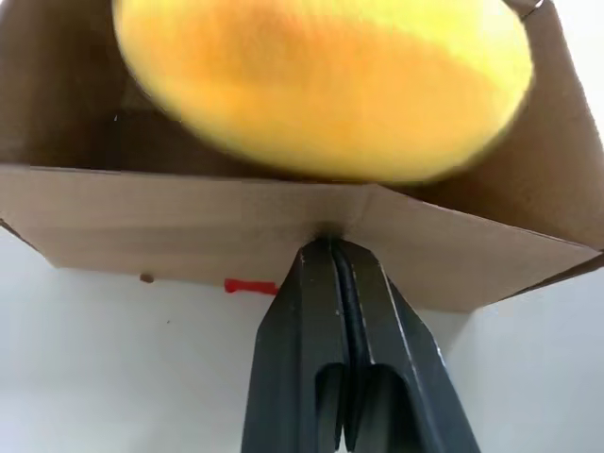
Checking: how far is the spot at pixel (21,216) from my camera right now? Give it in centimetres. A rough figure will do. From the viewpoint of this photo, the spot at pixel (21,216) is 9 centimetres away.
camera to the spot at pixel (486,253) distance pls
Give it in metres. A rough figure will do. From where the picture was taken, the spot at pixel (486,253) is about 0.10 metres away.
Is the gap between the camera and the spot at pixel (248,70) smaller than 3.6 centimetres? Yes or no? No.
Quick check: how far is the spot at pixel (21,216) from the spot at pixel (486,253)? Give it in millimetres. The actual distance between the spot at pixel (21,216) and the spot at pixel (486,253) is close to 117 millimetres.
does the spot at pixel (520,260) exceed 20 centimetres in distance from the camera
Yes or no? No.
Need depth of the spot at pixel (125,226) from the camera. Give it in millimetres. Seen from the camera, the spot at pixel (125,226) lies at a depth of 90 millimetres.
